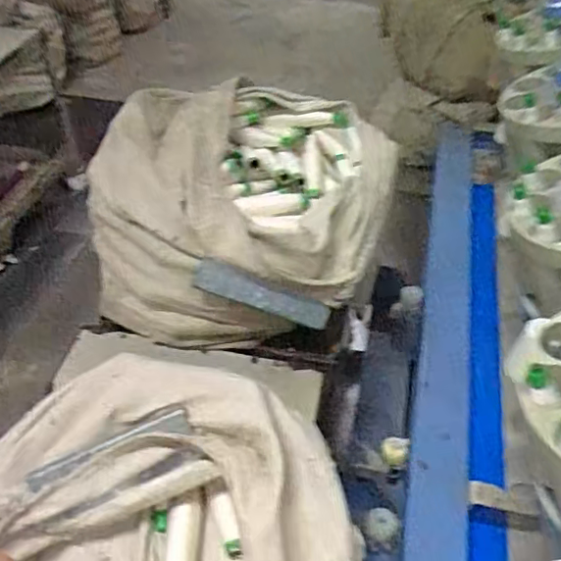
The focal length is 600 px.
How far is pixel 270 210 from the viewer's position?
2.702 ft

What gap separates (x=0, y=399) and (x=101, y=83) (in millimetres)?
738

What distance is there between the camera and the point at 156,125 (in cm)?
81.8

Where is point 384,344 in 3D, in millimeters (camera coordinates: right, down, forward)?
(235, 145, 1345)

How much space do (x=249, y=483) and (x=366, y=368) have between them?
80.2 centimetres

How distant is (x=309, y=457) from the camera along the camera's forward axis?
2.142ft

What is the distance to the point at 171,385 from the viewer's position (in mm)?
678

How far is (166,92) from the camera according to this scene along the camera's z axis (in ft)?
2.724

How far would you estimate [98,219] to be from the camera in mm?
792

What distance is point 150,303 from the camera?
2.623ft

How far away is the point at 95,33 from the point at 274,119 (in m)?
0.569

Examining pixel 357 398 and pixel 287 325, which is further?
pixel 357 398

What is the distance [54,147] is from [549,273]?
39.89 inches

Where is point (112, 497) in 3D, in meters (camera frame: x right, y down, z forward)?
(-0.178, 0.230, 0.633)

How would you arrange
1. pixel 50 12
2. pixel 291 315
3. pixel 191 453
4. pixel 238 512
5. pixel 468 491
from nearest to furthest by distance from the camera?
pixel 238 512 → pixel 191 453 → pixel 291 315 → pixel 468 491 → pixel 50 12

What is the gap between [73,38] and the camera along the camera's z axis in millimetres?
1289

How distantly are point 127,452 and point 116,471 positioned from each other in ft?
0.076

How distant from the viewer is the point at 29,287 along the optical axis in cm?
127.9

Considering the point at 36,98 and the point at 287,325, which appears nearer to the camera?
the point at 287,325

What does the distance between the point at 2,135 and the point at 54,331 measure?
1.390ft

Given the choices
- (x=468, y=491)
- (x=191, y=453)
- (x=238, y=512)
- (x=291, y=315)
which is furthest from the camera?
(x=468, y=491)

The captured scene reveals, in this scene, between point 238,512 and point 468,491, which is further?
point 468,491

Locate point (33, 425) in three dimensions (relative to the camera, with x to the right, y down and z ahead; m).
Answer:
(-0.266, 0.156, 0.643)
